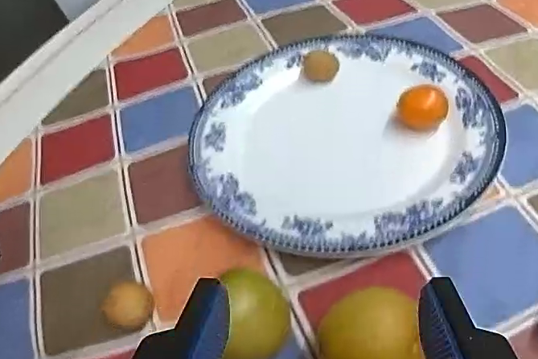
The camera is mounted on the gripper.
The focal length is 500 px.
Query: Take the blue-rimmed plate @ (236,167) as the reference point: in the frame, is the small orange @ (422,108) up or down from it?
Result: up
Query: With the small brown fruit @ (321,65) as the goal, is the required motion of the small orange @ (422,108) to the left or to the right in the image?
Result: left
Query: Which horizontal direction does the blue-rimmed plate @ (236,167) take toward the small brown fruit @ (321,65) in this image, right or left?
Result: right
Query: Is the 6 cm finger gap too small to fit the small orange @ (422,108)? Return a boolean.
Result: false
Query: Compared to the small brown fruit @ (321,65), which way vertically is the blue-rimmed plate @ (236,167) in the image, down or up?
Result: down
